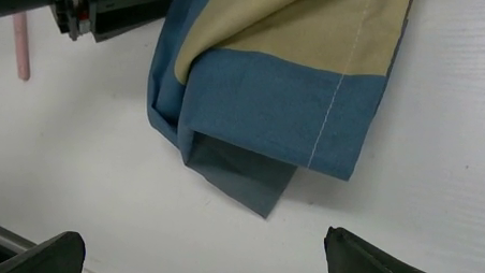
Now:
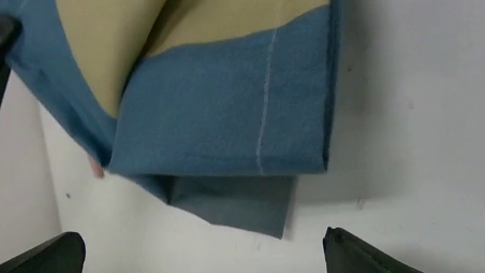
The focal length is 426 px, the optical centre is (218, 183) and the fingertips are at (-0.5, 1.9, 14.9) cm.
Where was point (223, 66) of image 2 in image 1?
[298, 83]
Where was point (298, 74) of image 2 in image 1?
[354, 112]
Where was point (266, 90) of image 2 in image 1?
[327, 113]
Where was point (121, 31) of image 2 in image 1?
[227, 23]
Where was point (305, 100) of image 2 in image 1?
[353, 130]
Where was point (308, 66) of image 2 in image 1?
[363, 110]
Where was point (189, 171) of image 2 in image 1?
[255, 148]
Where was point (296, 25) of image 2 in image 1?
[360, 79]
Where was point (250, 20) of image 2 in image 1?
[324, 60]
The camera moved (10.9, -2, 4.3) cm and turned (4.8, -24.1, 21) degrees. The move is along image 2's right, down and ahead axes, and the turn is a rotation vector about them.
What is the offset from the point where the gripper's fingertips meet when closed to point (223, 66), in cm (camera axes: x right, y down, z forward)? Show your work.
In image 1: (298, 83)
Lens distortion: small
Corrected for the turn = (298, 83) rotated by (-4.8, 24.1, -21) degrees = (459, 45)
Disparity in x = 459 - 223 = 236 px
Pixels from centre = 459 - 218 = 241 px
Depth = (focal length · move right - pixels from centre · move ahead) / disparity = (426 · 10.9 - 241 · 4.3) / 236 = (4643.4 - 1036.3) / 236 = 3607.1 / 236 = 15.3 cm
Right of the camera = (x - centre x) · depth / focal length = (223 - 218) · 15.3 / 426 = 0.2 cm
Down from the camera = (y - centre y) · depth / focal length = (66 - 183) · 15.3 / 426 = -4.2 cm
Offset = (right, down, depth) - fingertips = (0.2, -4.2, 15.3) - (-0.5, 1.9, 14.9) = (0.7, -6.1, 0.4) cm
Between the fingers? no
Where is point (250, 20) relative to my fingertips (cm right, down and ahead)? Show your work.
In image 1: (324, 60)
Lens distortion: small
Corrected for the turn = (324, 60) rotated by (-4.8, 24.1, -21) degrees = (480, 7)
Disparity in x = 480 - 250 = 230 px
Pixels from centre = 480 - 218 = 262 px
Depth = (focal length · move right - pixels from centre · move ahead) / disparity = (426 · 10.9 - 262 · 4.3) / 230 = (4643.4 - 1126.6) / 230 = 3516.8 / 230 = 15.3 cm
Right of the camera = (x - centre x) · depth / focal length = (250 - 218) · 15.3 / 426 = 1.1 cm
Down from the camera = (y - centre y) · depth / focal length = (20 - 183) · 15.3 / 426 = -5.9 cm
Offset = (right, down, depth) - fingertips = (1.1, -5.9, 15.3) - (-0.5, 1.9, 14.9) = (1.6, -7.8, 0.4) cm
Between the fingers? no
